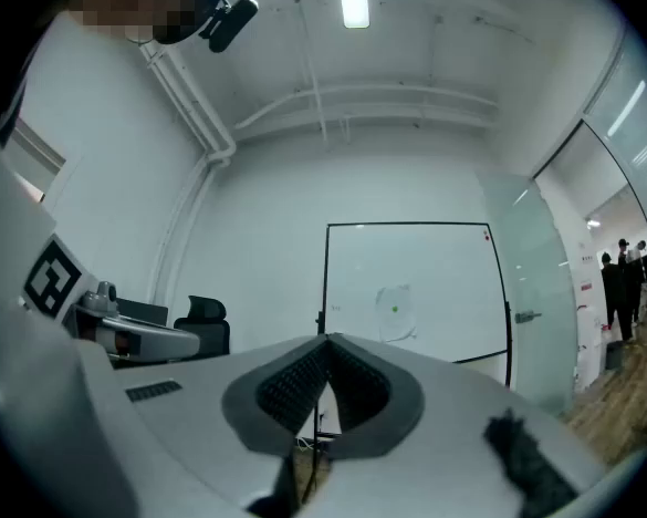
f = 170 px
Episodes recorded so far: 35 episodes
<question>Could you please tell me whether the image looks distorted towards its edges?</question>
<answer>Yes, it has a strong wide-angle, fisheye-like distortion with dark corners.</answer>
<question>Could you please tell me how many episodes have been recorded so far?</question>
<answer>35 episodes</answer>
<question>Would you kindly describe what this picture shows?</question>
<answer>A fisheye view over a pale device with a dark V-shaped gripper part shows a white-walled room with a framed whiteboard, a black chair, an open glass door and people in dark clothes beyond it.</answer>
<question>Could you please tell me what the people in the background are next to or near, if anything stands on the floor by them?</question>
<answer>A dark grey bin-like object</answer>
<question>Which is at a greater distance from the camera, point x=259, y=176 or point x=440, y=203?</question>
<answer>point x=259, y=176</answer>
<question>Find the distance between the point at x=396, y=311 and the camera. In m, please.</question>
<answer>about 0.85 m</answer>
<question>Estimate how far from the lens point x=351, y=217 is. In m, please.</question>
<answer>about 1.47 m</answer>
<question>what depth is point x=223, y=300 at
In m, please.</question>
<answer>about 1.38 m</answer>
